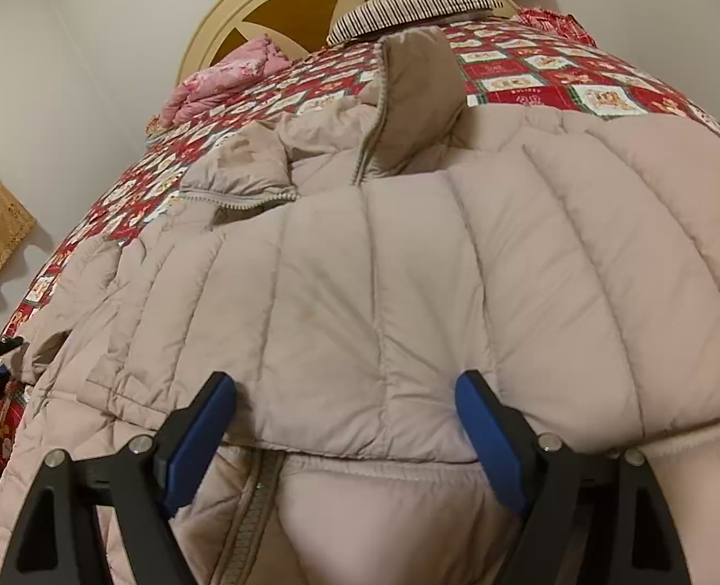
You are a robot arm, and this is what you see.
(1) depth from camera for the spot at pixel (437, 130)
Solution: ~9 in
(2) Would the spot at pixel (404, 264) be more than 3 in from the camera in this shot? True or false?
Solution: true
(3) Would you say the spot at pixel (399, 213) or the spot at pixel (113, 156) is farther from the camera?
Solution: the spot at pixel (113, 156)
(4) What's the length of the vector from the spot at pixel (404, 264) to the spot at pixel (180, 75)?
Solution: ~77 in
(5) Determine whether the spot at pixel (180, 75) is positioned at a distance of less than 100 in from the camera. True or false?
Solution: true
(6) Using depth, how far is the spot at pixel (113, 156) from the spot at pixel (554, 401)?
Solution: ~92 in
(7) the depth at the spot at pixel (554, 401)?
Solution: ~4 in
